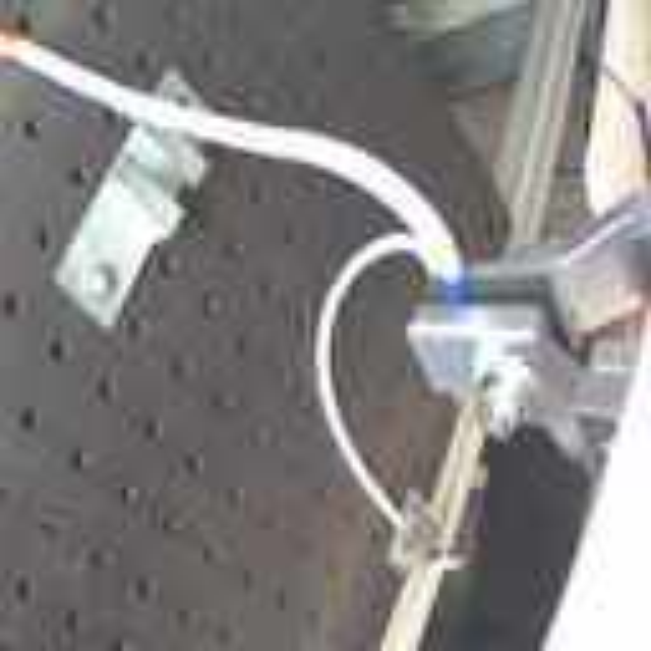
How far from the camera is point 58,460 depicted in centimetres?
21.1

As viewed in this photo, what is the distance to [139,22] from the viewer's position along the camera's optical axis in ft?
0.754

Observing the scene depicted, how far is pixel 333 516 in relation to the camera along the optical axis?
0.998 ft

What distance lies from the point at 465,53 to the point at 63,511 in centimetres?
67.4

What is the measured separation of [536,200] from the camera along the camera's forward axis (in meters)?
0.424

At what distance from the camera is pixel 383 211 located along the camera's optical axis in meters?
0.321

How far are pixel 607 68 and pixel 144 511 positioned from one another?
1.903ft

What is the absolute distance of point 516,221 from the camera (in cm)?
41.0

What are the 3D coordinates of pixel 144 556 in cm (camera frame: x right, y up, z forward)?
(-8.3, -7.9, 23.5)

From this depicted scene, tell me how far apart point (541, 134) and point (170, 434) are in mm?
361

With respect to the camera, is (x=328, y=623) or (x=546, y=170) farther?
(x=546, y=170)

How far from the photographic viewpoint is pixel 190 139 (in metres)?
0.243

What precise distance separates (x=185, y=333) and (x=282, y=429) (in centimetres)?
6.7

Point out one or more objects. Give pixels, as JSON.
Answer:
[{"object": "cable", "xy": [322, 368]}]

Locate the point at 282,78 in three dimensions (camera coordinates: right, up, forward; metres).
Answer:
(-0.021, 0.100, 0.276)

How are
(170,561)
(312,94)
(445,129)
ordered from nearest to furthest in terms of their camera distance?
(170,561)
(312,94)
(445,129)

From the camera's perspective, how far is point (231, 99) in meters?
0.259

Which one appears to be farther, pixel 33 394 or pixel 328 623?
pixel 328 623
